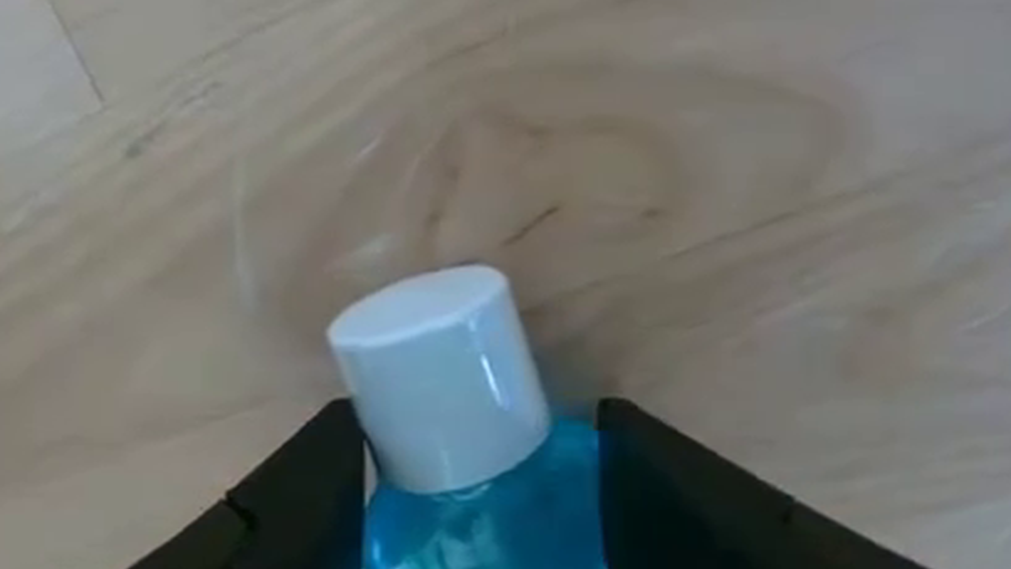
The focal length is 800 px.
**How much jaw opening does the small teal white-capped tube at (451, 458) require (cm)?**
2.2

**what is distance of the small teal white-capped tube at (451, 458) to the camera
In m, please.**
0.096

